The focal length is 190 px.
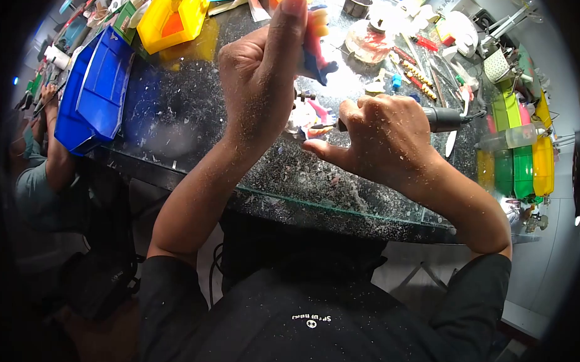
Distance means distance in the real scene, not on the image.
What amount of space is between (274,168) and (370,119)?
14.0 centimetres

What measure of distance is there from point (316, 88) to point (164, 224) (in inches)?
10.89

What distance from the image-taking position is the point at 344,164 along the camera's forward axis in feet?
0.61

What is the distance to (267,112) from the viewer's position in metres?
0.12

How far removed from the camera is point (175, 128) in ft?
0.80

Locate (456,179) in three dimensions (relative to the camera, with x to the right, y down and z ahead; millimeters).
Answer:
(161, 0, 133)

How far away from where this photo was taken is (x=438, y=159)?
0.14m

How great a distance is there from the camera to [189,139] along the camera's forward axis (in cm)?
24.5

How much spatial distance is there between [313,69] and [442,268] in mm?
1863

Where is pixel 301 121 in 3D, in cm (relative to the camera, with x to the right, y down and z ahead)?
(1.3, -6.9, 21.2)

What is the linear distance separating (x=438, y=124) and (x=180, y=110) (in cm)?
34.0

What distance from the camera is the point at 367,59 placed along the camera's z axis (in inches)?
9.48

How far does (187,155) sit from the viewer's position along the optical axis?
9.71 inches

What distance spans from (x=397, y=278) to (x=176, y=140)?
1.38 m

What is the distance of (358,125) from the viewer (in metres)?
0.15

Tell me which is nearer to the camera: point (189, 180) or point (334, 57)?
point (189, 180)

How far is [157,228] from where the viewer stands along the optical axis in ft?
0.66

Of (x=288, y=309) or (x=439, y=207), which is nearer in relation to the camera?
(x=439, y=207)

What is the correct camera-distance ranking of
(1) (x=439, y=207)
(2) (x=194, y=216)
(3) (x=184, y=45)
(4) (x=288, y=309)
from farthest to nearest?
(3) (x=184, y=45) → (4) (x=288, y=309) → (2) (x=194, y=216) → (1) (x=439, y=207)

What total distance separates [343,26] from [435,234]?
412 millimetres

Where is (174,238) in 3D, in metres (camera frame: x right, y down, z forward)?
(-0.139, 0.070, 0.193)

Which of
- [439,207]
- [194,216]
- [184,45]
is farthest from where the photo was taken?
[184,45]
